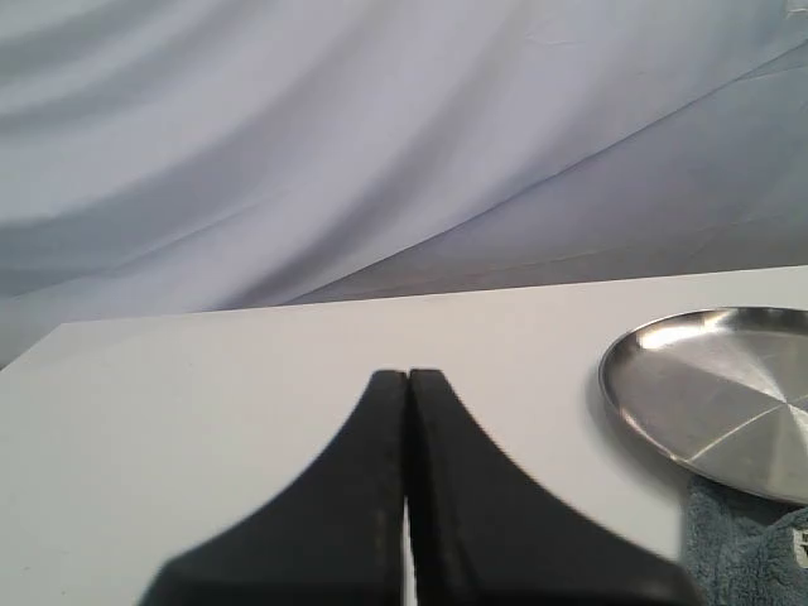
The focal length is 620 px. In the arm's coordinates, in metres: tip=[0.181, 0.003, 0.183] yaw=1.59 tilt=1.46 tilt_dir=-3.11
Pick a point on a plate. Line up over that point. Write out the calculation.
Plate: pixel (720, 399)
Going straight down, the gripper lands: below the picture
Error right in the picture: about 0.208 m
Error up in the picture: about 0.277 m
Picture right, in the arm's axes = (cos(yaw), sin(yaw)) = (cos(1.59), sin(1.59)) = (-0.019, 1.000)
Picture up, in the arm's axes = (-sin(yaw), cos(yaw)) = (-1.000, -0.019)
Move = error right * picture right + error up * picture up = 0.208 * (-0.019, 1.000) + 0.277 * (-1.000, -0.019) = (-0.281, 0.203) m
New position = tip + move = (0.181, 0.003) + (-0.281, 0.203) = (-0.100, 0.206) m
Distance to move = sqrt((-0.281)^2 + 0.203^2) = 0.347 m
Already lined up (within 0.02 m)? 0.347 >= 0.02, so no
